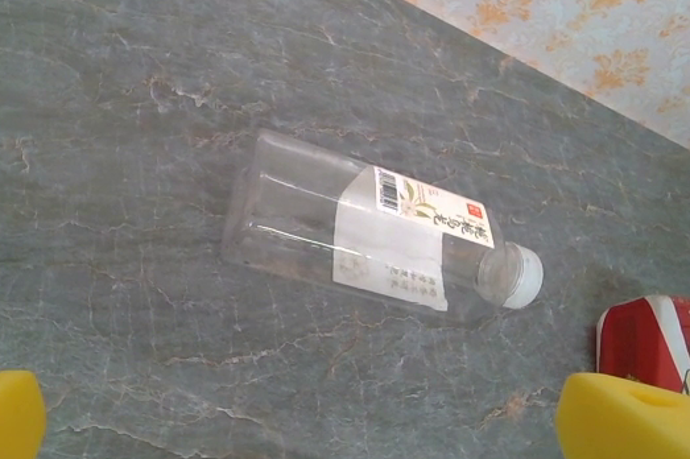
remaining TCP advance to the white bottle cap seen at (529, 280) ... 19 centimetres
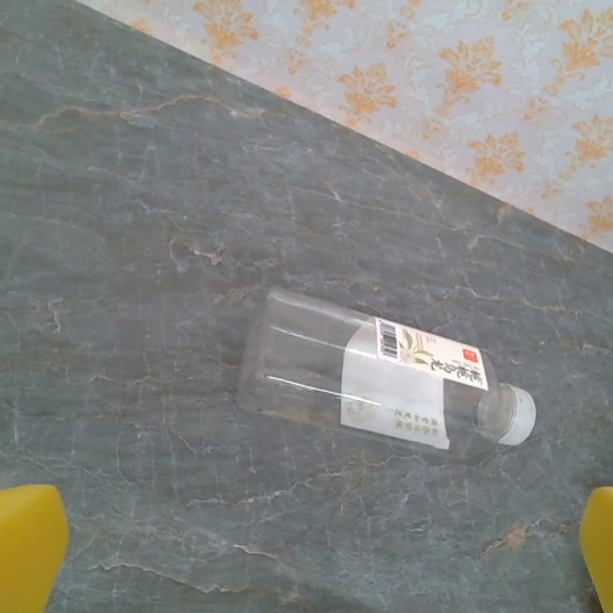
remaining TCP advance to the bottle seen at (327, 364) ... 19 centimetres
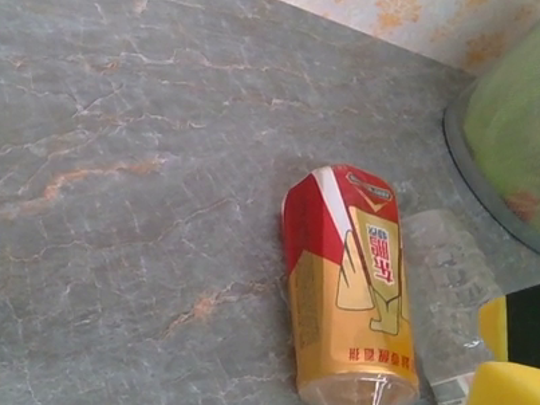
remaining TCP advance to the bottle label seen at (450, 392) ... 19 centimetres
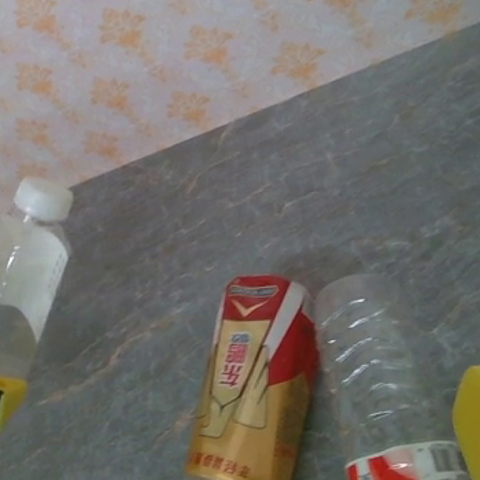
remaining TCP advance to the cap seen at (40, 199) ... 28 centimetres
